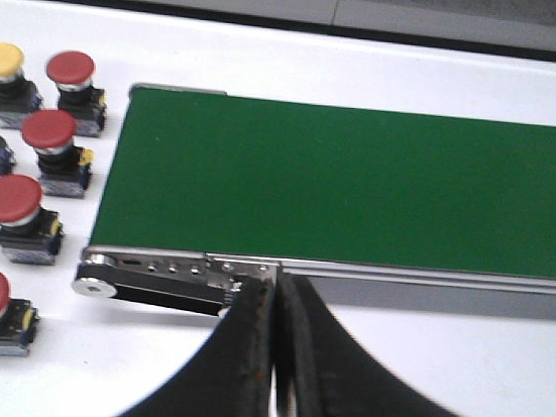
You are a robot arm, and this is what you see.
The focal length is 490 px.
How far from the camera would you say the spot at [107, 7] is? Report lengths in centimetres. 55.6 centimetres.
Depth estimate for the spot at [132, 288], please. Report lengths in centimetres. 31.9 centimetres.
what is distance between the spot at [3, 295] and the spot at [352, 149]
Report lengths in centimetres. 26.1 centimetres.
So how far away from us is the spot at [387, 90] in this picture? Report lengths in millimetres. 534 millimetres.
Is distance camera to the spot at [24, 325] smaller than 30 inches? Yes.
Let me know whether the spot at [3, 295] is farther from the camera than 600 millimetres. No.
